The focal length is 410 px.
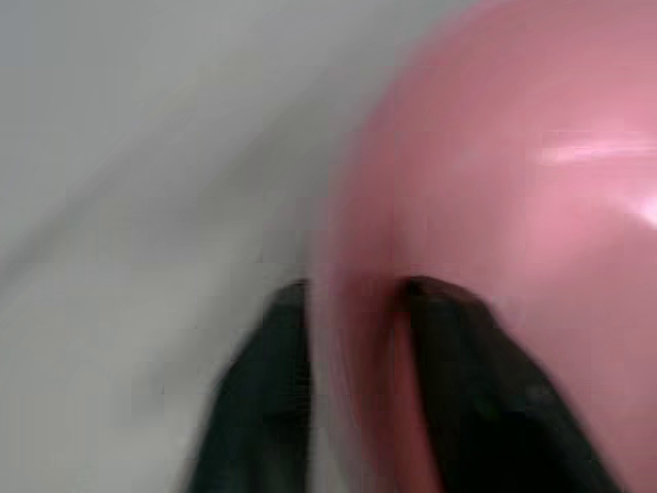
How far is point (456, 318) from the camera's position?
0.235ft

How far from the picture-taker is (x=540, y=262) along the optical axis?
0.106 metres

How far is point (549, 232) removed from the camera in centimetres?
10.7

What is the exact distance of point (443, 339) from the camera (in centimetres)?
6.9

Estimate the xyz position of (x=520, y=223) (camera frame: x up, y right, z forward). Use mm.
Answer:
(6, 53, 106)

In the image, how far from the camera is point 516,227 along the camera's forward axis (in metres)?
0.106

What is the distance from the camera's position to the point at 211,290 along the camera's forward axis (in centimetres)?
11.8

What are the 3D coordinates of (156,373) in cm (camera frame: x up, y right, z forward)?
(-3.5, -4.5, 11.0)

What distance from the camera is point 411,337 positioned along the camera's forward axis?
8.1 cm

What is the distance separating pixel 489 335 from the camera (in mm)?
69

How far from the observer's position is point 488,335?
69mm
